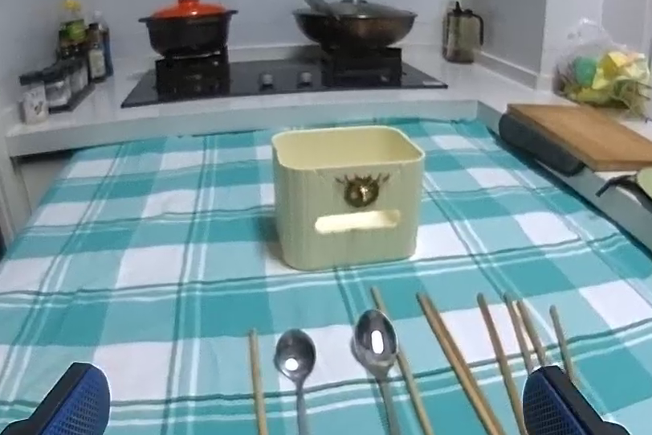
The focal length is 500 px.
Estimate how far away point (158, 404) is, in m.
0.38
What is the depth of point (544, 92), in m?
1.12
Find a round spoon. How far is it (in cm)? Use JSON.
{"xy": [372, 335], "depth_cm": 43.4}
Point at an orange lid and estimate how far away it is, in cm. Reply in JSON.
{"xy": [189, 5], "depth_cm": 110.1}
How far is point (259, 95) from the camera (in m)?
1.05
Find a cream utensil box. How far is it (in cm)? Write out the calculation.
Location: (346, 186)
Edges: (275, 201), (421, 193)
Apparent size = √((421 - 275)² + (201 - 193)²) = 146 px
Real size ≈ 16.2 cm
Depth = focal length × real size / apparent size = 500 × 16.2 / 146 = 55.5 cm
